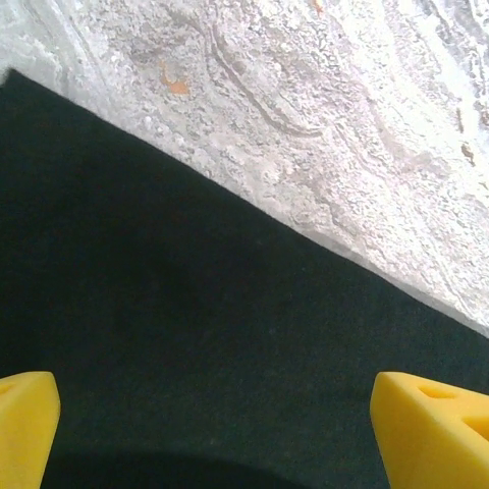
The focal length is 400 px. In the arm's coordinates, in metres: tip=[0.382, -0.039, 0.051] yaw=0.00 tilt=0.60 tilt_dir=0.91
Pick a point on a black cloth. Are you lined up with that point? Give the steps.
Black cloth: pixel (216, 346)
Where the gripper would land, going straight down: (171, 358)
Offset right in the image ~ 0.015 m
Offset up in the image ~ 0.003 m
Image right, in the arm's axes = (cos(yaw), sin(yaw)) = (cos(0.00), sin(0.00)) = (1.000, 0.000)
Image up, in the arm's axes = (-sin(yaw), cos(yaw)) = (0.000, 1.000)
Move = offset right * image right + offset up * image up = 0.015 * (1.000, 0.000) + 0.003 * (0.000, 1.000) = (0.015, 0.003) m
New position = tip + move = (0.382, -0.039) + (0.015, 0.003) = (0.397, -0.036) m
Distance to move = sqrt(0.015**2 + 0.003**2) = 0.015 m
Lined up (within 0.02 m)? 0.015 < 0.02, so yes
